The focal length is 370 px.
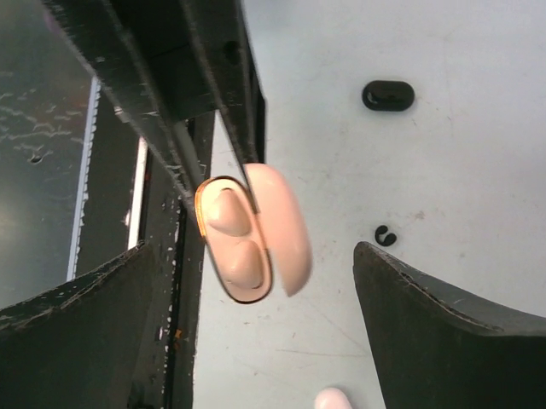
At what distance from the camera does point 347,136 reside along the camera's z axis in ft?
1.574

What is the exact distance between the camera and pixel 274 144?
471mm

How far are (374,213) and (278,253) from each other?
0.355 m

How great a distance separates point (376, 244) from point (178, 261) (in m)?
0.246

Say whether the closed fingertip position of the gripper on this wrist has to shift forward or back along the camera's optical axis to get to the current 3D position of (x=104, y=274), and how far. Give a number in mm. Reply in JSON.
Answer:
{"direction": "back", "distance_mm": 46}

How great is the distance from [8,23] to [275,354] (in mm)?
553

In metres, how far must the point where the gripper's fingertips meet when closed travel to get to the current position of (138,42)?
0.099

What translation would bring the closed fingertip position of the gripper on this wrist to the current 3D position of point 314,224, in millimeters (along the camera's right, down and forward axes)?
(59, 7, 312)

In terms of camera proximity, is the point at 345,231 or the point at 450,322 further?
the point at 345,231

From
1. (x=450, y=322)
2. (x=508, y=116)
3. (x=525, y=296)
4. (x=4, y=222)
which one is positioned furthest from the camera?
(x=508, y=116)

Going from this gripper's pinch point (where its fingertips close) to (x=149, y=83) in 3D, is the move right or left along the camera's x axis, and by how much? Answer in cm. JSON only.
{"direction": "left", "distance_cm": 4.0}

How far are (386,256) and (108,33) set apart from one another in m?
0.124

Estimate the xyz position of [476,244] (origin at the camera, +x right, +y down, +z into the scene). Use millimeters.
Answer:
(255, 50, 471)

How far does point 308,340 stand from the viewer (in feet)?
1.445

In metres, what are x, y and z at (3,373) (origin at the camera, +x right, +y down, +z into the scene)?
(-0.045, 0.028, 0.058)

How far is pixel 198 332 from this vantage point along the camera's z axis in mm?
435

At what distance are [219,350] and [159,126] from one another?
13.75 inches

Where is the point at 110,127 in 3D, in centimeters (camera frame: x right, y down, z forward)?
(-20.7, -9.8, 45.7)

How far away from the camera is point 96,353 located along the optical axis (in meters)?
0.092

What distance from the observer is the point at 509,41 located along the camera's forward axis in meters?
0.516

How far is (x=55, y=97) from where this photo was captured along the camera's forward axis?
457 millimetres

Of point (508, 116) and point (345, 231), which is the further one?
point (508, 116)

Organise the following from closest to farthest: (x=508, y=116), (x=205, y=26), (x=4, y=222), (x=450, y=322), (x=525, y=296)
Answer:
(x=450, y=322)
(x=205, y=26)
(x=4, y=222)
(x=525, y=296)
(x=508, y=116)

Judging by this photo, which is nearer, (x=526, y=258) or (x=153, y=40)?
(x=153, y=40)

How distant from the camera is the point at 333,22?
502 millimetres

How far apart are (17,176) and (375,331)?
18.91 inches

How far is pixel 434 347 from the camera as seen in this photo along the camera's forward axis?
0.084 m
